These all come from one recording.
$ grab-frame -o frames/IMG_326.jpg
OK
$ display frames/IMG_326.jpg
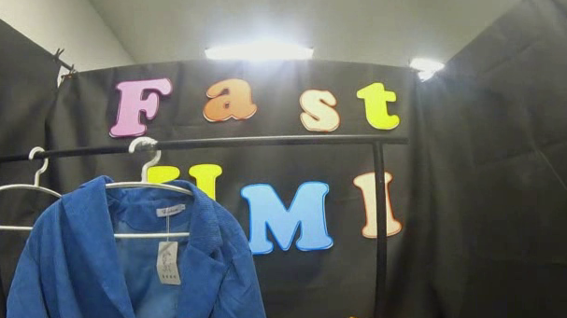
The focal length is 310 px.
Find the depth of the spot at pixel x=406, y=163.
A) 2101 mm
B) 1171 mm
B)

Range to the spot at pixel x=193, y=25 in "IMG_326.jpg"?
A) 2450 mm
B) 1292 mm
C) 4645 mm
A)

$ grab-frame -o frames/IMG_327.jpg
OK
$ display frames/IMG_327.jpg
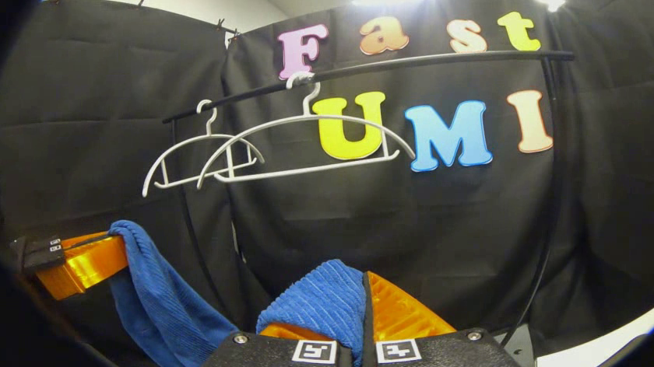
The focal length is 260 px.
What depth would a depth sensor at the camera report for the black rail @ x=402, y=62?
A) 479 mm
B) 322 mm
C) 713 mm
B)

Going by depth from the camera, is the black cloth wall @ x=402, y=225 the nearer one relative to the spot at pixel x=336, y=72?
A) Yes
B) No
B)

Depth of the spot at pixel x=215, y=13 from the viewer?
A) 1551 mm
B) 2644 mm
A)

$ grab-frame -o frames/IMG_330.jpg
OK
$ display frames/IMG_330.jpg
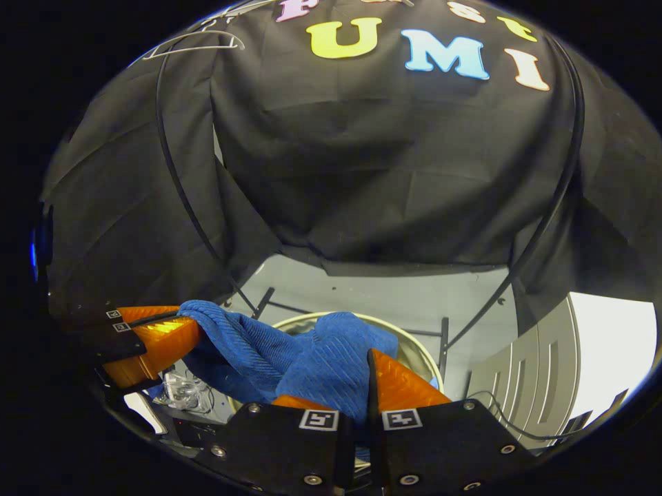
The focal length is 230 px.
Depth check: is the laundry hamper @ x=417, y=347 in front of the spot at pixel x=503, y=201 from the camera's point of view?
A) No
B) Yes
B)

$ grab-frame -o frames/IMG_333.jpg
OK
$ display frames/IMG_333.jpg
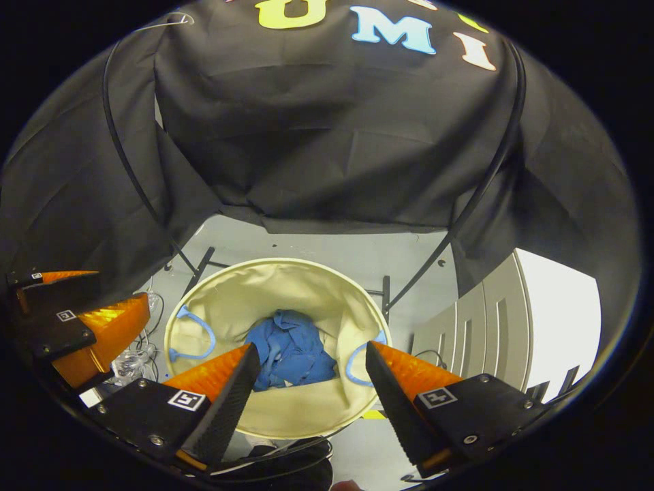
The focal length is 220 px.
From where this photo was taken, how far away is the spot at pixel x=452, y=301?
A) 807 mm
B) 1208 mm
A)

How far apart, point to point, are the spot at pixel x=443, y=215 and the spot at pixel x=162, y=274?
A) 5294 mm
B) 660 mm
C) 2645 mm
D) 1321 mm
D)

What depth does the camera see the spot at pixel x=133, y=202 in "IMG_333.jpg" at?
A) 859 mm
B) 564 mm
B)

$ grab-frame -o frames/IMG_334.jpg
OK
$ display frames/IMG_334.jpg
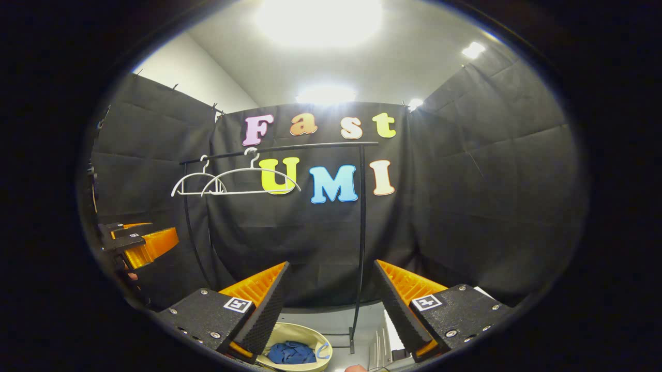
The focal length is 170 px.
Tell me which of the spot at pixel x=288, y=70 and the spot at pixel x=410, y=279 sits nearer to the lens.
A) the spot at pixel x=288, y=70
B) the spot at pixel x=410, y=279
B)

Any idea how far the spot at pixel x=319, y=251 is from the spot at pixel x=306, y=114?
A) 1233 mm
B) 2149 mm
A)

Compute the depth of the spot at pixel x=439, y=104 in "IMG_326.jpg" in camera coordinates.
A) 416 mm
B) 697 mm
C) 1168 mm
C)

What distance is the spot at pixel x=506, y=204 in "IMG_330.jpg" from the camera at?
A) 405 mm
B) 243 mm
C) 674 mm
C)

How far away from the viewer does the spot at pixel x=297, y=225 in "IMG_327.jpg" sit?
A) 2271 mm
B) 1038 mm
B)

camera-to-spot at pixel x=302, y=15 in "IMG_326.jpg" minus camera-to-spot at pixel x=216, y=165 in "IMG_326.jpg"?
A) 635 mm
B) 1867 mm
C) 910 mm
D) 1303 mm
D)

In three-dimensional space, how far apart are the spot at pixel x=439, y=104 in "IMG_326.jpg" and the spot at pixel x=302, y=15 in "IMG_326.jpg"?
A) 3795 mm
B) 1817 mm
B)

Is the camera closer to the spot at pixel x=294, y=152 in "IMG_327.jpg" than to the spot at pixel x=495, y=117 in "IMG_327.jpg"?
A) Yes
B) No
B)

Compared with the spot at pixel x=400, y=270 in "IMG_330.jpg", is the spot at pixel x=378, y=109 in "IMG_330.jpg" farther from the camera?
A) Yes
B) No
B)

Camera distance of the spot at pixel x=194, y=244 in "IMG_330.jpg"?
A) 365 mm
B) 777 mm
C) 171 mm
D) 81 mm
B)

